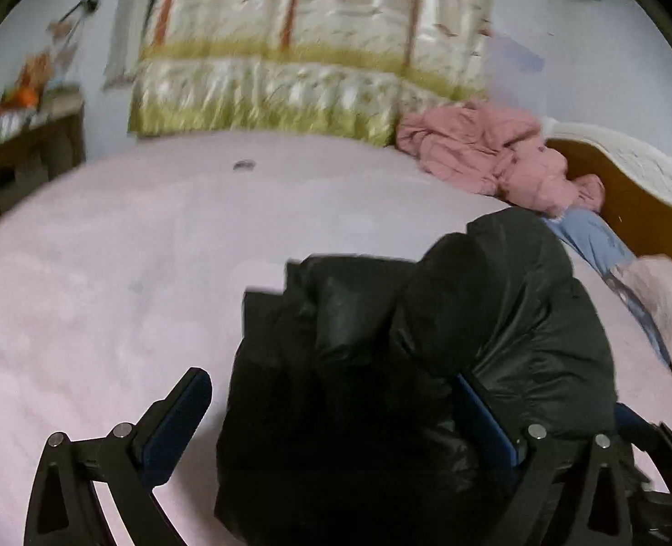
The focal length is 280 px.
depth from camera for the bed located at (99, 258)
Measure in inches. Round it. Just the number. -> 10
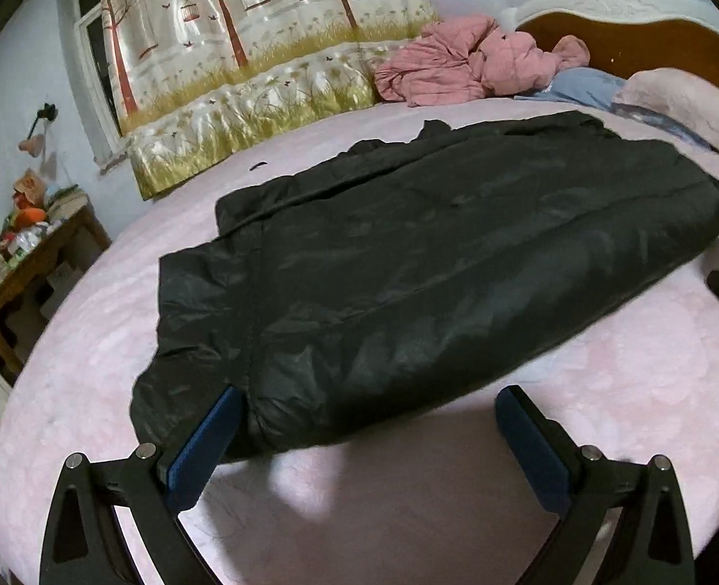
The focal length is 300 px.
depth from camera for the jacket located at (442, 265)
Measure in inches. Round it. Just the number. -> 5
